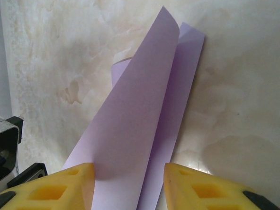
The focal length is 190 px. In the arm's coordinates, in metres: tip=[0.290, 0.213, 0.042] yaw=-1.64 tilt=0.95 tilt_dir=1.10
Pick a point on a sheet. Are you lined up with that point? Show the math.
Sheet: at (137, 129)
Where the gripper would land if lowered vertically: (132, 171)
Offset right in the picture ≈ 0.002 m
Offset up in the picture ≈ 0.022 m
Picture right, in the arm's axes = (cos(yaw), sin(yaw)) = (cos(-1.64), sin(-1.64)) = (-0.069, -0.998)
Picture up, in the arm's axes = (-sin(yaw), cos(yaw)) = (0.998, -0.069)
Move = offset right × picture right + offset up × picture up = 0.002 × (-0.069, -0.998) + 0.022 × (0.998, -0.069) = (0.022, -0.004) m
Goal = tip + move = (0.290, 0.213) + (0.022, -0.004) = (0.312, 0.209) m
Length of the move = √(0.022² + (-0.004)²) = 0.022 m
Lined up (within 0.02 m)? 0.022 ≥ 0.02, so no
